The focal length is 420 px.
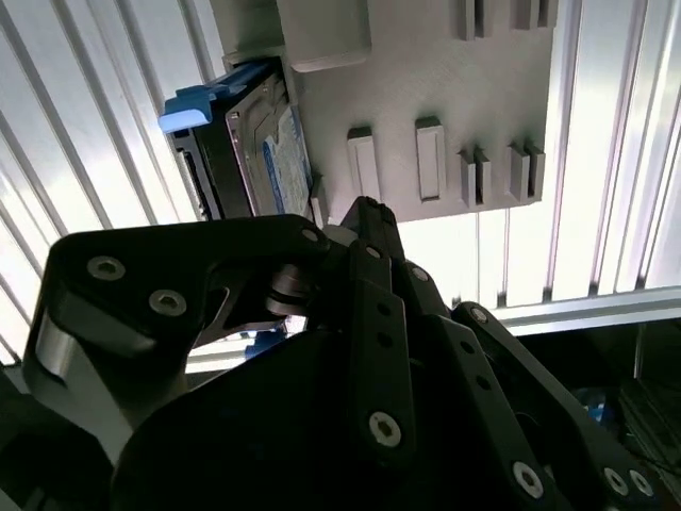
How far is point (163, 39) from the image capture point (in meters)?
0.27

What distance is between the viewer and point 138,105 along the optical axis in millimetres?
295

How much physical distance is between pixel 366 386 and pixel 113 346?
44 mm

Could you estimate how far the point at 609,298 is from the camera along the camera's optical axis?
0.37 m

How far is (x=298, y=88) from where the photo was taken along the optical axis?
0.28 meters

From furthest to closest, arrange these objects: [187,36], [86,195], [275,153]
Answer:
[86,195]
[187,36]
[275,153]

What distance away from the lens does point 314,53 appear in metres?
0.14

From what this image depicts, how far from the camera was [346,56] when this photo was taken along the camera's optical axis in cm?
14.5

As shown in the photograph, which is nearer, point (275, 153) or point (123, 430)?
point (123, 430)

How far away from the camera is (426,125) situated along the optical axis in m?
0.29

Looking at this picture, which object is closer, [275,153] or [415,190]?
[275,153]

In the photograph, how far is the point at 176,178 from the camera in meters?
0.32

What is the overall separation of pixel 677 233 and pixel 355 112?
0.910ft

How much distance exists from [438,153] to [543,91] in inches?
3.09

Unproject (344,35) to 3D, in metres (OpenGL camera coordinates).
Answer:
(0.002, 0.073, -0.140)

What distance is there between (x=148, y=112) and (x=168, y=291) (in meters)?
0.27

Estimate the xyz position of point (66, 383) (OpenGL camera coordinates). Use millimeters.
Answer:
(-51, -24, -78)

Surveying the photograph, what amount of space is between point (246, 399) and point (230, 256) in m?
0.04

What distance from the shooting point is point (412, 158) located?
0.30m

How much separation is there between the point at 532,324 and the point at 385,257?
315 mm

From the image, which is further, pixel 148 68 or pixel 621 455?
pixel 148 68

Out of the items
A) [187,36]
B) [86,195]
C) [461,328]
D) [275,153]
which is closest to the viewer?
[461,328]

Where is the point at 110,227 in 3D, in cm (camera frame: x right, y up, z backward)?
(-19.0, 2.1, -34.7)
